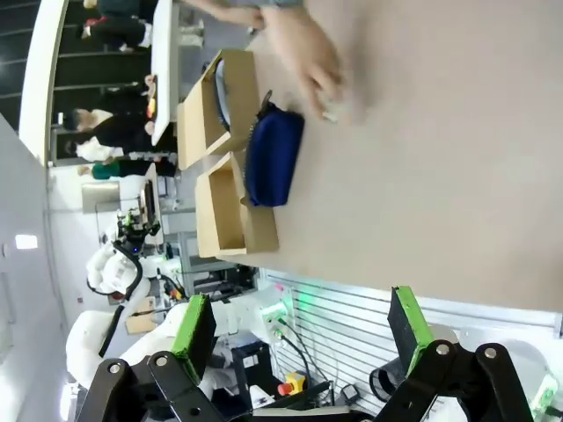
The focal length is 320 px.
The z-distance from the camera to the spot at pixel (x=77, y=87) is 481.7 centimeters.
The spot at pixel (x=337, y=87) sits 43.3 centimeters from the camera.
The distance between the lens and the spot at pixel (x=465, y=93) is 32.4 centimeters.
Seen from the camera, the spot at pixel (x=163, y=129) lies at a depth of 191.6 centimeters.
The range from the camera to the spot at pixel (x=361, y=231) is 51.6 centimeters.
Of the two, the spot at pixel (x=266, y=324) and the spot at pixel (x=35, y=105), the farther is the spot at pixel (x=35, y=105).
